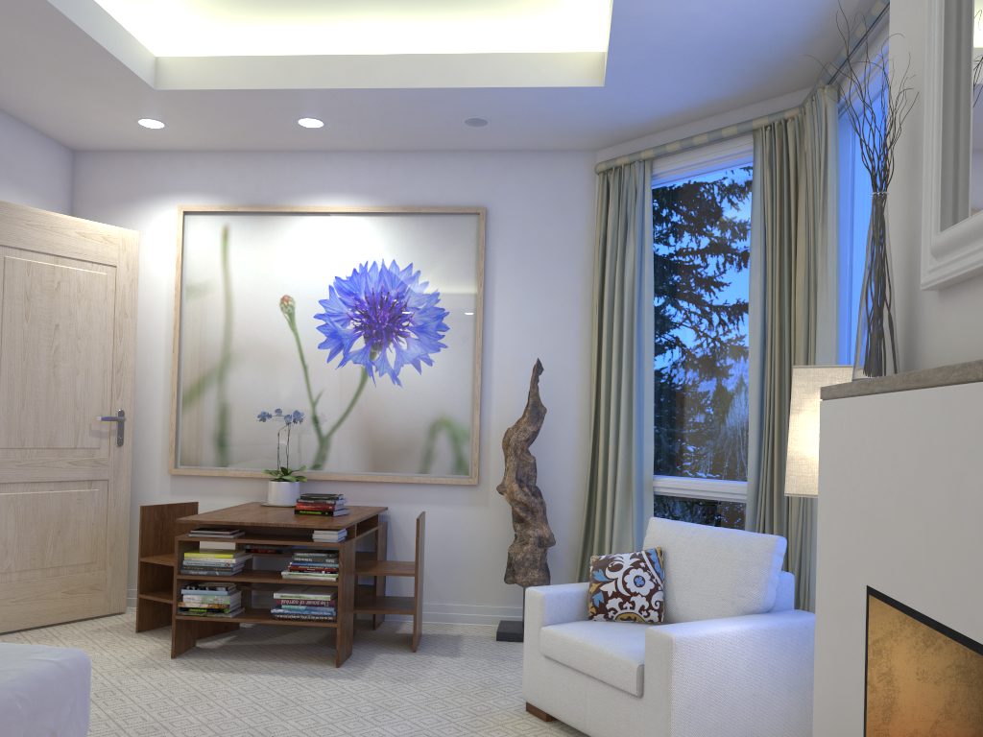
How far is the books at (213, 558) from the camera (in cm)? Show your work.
Endpoints: (183, 559), (251, 558)
Physical size ≈ 30.0 cm
Size in the image = √((251 - 183)² + (559 - 558)²) = 68 px
Focal length ≈ 850 px
Distance from the camera = focal length · physical size / size in the image = 850 · 30.0 / 68 = 375.0 cm
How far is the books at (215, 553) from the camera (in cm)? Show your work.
Endpoints: (184, 553), (246, 554)
Physical size ≈ 27.1 cm
Size in the image = √((246 - 184)² + (554 - 553)²) = 62 px
Distance from the camera = focal length · physical size / size in the image = 850 · 27.1 / 62 = 371.5 cm
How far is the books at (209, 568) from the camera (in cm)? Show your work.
Endpoints: (181, 568), (242, 568)
Physical size ≈ 27.1 cm
Size in the image = 242 - 181 = 61 px
Distance from the camera = focal length · physical size / size in the image = 850 · 27.1 / 61 = 377.6 cm
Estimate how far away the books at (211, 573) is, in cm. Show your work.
Endpoints: (179, 572), (242, 572)
Physical size ≈ 27.3 cm
Size in the image = 242 - 179 = 63 px
Distance from the camera = focal length · physical size / size in the image = 850 · 27.3 / 63 = 368.3 cm
